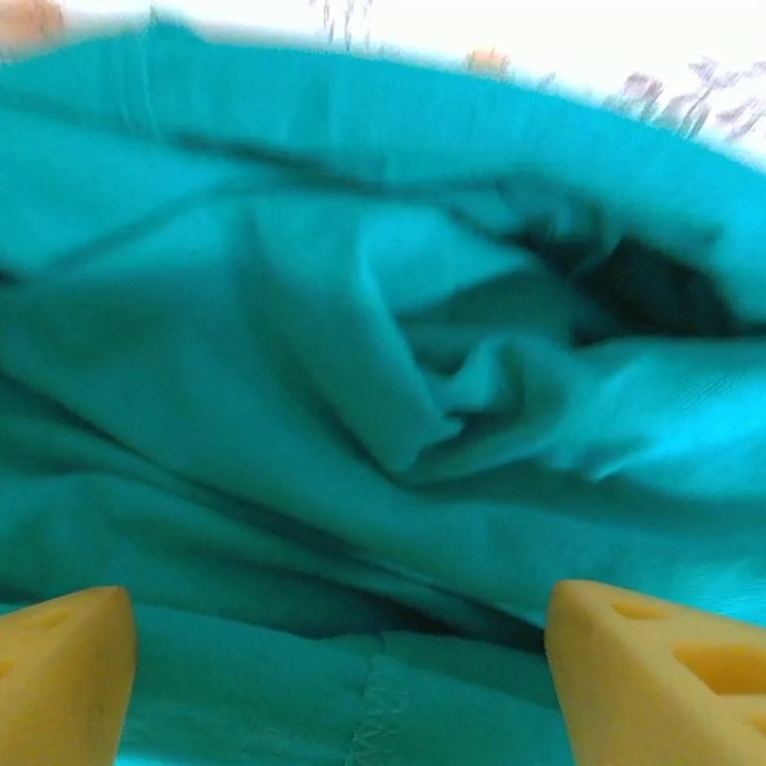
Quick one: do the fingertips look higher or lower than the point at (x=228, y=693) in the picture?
Higher.

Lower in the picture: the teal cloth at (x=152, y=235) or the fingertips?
The fingertips.

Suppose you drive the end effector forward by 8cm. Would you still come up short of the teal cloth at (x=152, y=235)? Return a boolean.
False

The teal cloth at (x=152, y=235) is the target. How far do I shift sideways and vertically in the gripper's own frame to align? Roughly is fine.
Left 4cm / up 4cm.

